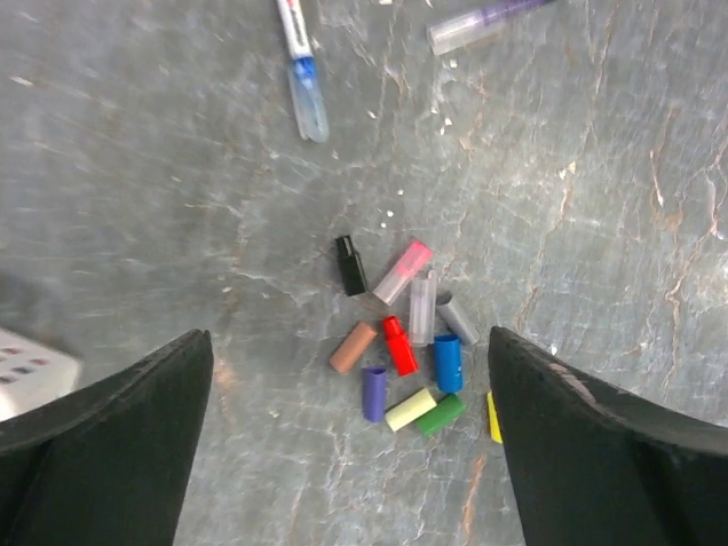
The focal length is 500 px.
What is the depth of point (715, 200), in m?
0.298
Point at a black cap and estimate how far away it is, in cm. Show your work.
Position in the image: (348, 258)
Edge pixels: (343, 236), (357, 294)
Span in the image = √((357 - 343)² + (294 - 236)²) = 60 px
Real span ≈ 3.4 cm
Depth = focal length · real span / span in the image = 500 · 3.4 / 60 = 28.3 cm
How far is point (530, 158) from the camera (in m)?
0.285
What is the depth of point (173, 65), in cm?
26.3
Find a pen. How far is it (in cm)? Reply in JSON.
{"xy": [305, 82], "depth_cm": 26.6}
